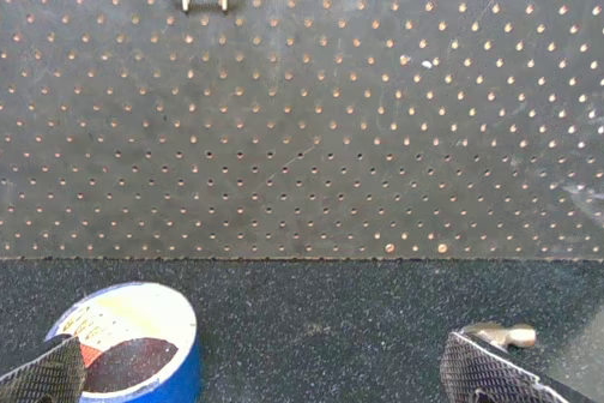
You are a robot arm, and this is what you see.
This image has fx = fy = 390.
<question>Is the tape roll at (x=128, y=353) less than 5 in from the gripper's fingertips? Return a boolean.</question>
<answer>False</answer>
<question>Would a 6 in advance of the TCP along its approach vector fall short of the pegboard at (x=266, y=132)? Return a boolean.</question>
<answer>True</answer>
